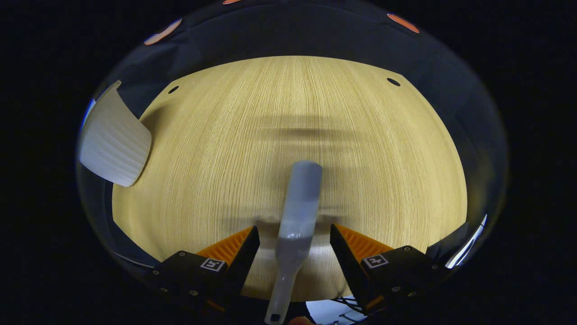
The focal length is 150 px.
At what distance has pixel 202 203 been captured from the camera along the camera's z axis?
0.17 metres

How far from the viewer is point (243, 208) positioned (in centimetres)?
16.7

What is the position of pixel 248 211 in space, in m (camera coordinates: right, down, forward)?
(-0.051, 0.063, 0.165)

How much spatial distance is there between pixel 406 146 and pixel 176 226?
0.42 metres

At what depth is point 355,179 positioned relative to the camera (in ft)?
0.59

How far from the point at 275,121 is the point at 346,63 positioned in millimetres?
402

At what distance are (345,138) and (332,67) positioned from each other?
0.32m

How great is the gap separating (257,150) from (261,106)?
0.11 m

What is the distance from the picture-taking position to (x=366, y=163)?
0.618 ft

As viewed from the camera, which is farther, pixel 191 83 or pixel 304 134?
pixel 191 83

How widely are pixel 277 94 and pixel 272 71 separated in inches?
5.23

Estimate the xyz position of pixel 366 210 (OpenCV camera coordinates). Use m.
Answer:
(0.101, 0.065, 0.161)

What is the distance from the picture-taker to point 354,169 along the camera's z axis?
0.608ft

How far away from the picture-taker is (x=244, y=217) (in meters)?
0.16

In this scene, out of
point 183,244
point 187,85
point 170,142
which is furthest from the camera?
point 187,85

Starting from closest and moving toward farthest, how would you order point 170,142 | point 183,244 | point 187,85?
point 183,244
point 170,142
point 187,85

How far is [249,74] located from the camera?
0.30 m

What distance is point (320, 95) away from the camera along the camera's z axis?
0.829 feet

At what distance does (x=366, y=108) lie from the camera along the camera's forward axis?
24.0cm

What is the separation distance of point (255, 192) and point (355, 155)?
5.93 inches

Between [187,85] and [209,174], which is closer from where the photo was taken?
[209,174]

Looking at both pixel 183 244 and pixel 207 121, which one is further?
pixel 207 121

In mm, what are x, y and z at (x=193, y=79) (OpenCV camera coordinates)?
(-343, -351, 337)
